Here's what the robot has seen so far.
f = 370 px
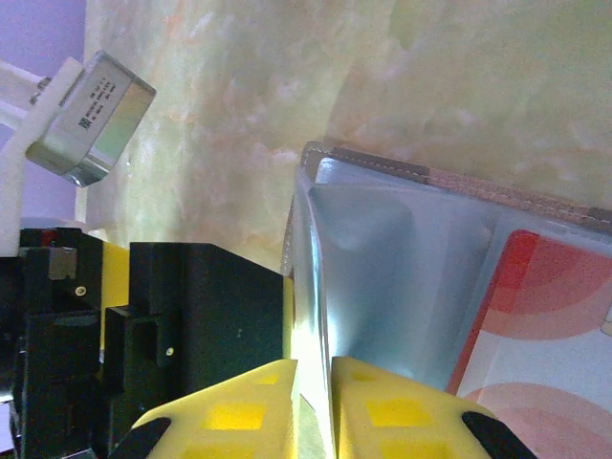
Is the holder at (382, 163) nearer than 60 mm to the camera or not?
No
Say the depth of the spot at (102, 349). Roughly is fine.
About 109 mm
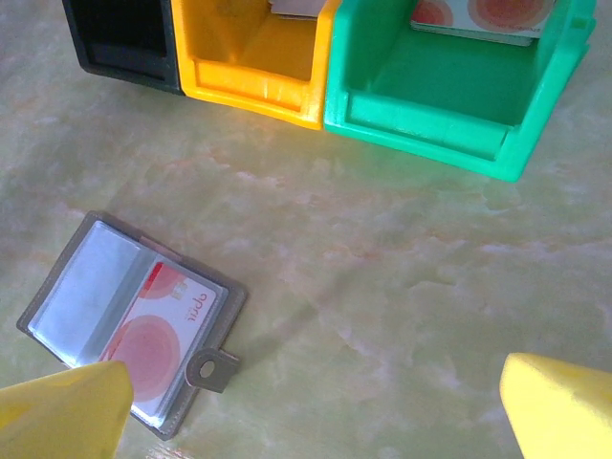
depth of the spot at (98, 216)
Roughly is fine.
About 300 mm
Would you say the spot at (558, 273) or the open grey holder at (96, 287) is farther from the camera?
The open grey holder at (96, 287)
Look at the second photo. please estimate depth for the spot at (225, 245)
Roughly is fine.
About 266 mm
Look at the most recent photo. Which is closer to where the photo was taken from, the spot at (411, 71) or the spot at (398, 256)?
The spot at (398, 256)
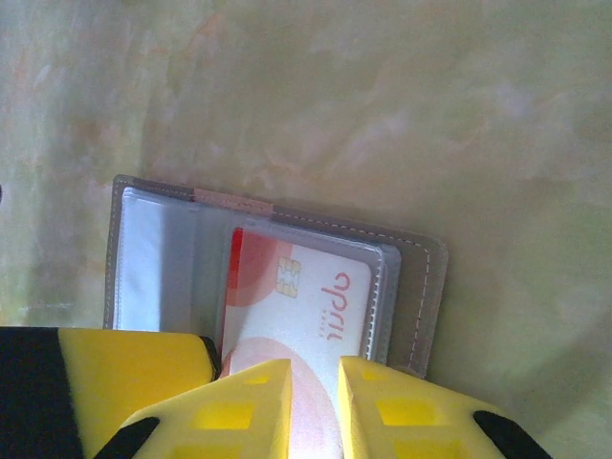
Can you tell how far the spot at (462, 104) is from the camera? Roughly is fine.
About 93 mm
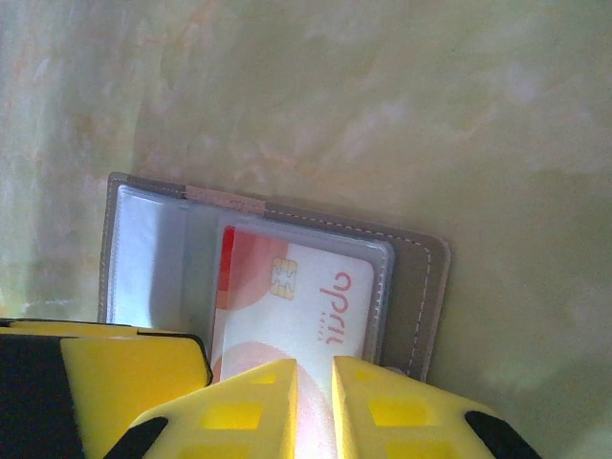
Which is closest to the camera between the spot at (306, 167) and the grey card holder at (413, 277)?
The grey card holder at (413, 277)
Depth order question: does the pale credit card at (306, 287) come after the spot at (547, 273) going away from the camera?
Yes
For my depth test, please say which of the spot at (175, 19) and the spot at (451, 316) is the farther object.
The spot at (175, 19)
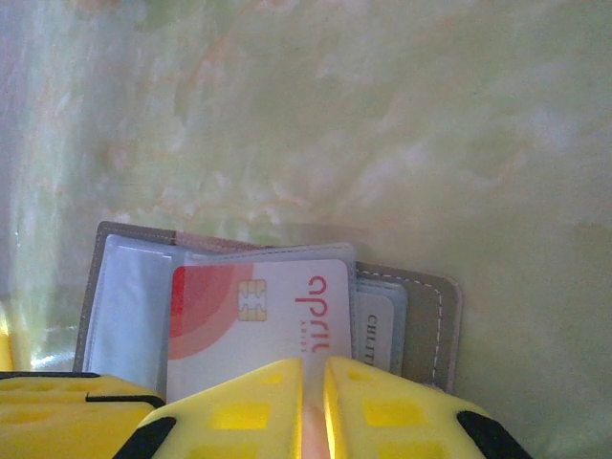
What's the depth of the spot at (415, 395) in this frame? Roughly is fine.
About 70 mm
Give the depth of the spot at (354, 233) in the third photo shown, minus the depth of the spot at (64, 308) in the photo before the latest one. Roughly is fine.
-117 mm
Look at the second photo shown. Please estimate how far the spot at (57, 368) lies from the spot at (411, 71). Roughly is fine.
About 335 mm
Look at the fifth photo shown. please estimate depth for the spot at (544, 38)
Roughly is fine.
About 73 mm
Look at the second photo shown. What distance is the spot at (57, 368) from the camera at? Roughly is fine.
About 266 mm
